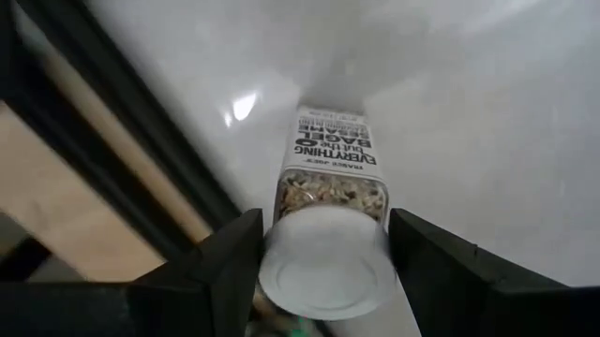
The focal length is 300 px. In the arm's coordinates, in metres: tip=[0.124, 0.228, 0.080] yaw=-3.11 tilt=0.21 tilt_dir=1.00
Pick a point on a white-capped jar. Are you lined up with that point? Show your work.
White-capped jar: at (330, 229)
Where the gripper would land: (330, 224)
Error right in the picture ≈ 0.000 m
Error up in the picture ≈ 0.011 m
Picture right, in the arm's axes = (cos(yaw), sin(yaw)) = (cos(-3.11), sin(-3.11)) = (-1.000, -0.032)
Picture up, in the arm's axes = (-sin(yaw), cos(yaw)) = (0.032, -1.000)
Move = error right · picture right + error up · picture up = 0.000 · (-1.000, -0.032) + 0.011 · (0.032, -1.000) = (0.000, -0.011) m
New position = tip + move = (0.124, 0.228) + (0.000, -0.011) = (0.124, 0.217) m
Length of the move = √(0.000² + (-0.011)²) = 0.011 m
Lined up (within 0.02 m)? 0.011 < 0.02, so yes
